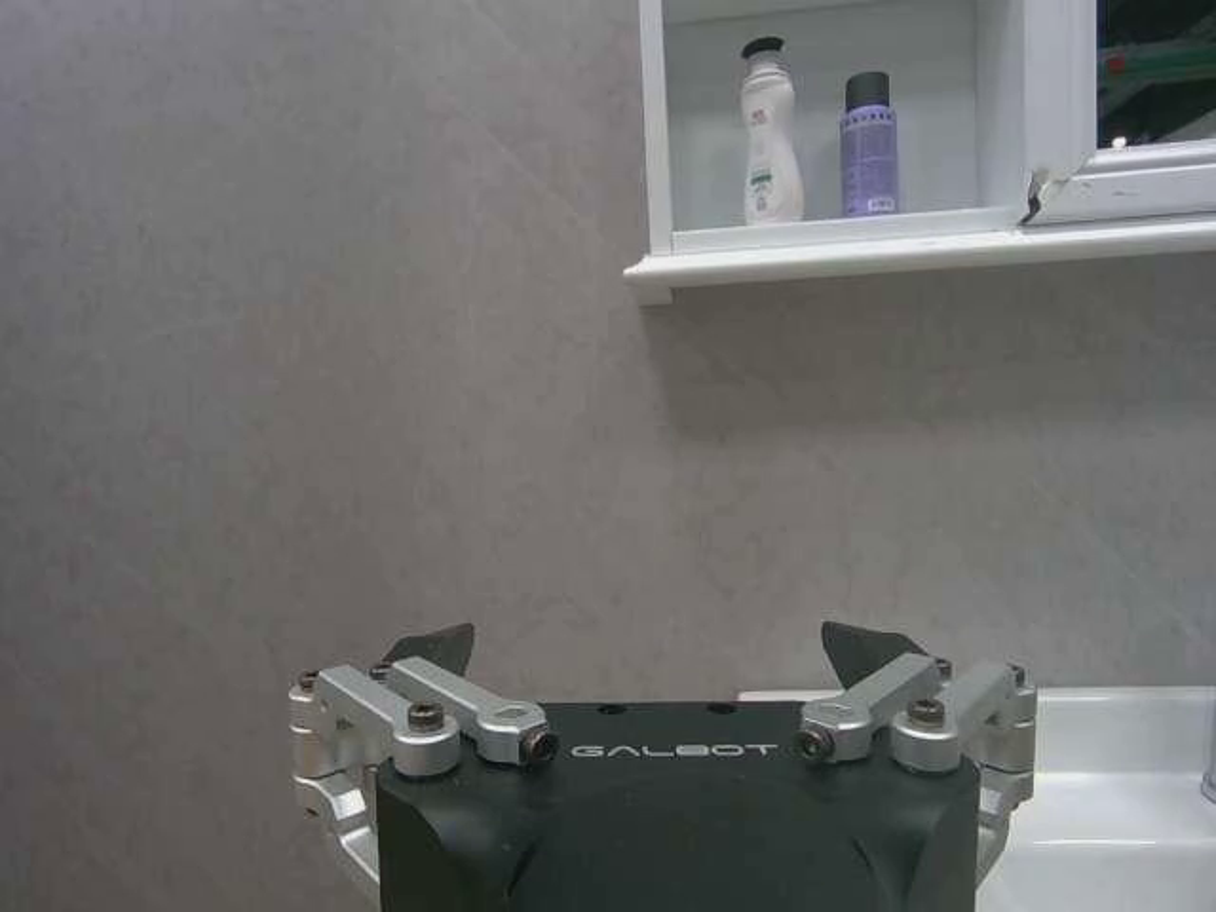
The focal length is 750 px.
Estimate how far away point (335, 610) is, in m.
0.749
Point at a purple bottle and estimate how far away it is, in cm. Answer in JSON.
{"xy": [867, 124], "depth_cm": 58.7}
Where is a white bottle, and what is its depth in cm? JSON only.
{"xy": [774, 181], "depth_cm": 57.8}
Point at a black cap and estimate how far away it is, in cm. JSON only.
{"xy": [867, 86], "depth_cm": 58.9}
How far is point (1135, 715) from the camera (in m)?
0.634
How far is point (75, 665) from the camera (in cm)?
79.4
